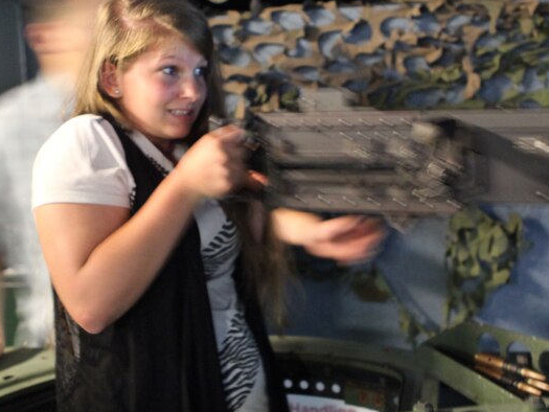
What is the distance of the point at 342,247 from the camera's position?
86 cm

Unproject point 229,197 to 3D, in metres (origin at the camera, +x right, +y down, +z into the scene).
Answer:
(-0.05, -0.01, 0.79)

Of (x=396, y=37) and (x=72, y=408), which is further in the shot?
(x=396, y=37)

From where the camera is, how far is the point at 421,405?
0.73 meters

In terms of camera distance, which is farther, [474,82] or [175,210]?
[474,82]

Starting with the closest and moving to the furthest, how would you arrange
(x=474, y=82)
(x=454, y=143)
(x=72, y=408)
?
(x=454, y=143), (x=72, y=408), (x=474, y=82)

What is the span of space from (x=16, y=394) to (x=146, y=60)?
1.94 ft

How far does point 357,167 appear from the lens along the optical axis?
748 mm

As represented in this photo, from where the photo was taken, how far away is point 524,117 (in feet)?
2.23

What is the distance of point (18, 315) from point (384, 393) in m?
0.63

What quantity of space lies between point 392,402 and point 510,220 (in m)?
0.78

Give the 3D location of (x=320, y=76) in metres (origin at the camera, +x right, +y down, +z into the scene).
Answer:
(0.13, -0.35, 1.84)

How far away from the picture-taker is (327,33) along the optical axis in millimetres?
1832

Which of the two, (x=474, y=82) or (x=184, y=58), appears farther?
(x=474, y=82)

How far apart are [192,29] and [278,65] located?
3.74ft

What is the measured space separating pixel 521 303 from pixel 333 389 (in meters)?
0.78

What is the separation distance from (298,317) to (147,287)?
1228mm

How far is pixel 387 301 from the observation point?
6.28 ft

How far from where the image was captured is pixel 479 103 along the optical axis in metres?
1.77

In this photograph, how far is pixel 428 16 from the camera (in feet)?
5.77

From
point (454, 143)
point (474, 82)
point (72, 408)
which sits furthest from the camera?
point (474, 82)

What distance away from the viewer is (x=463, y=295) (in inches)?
72.0

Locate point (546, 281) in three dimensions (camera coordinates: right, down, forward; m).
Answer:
(0.72, 0.20, 1.79)
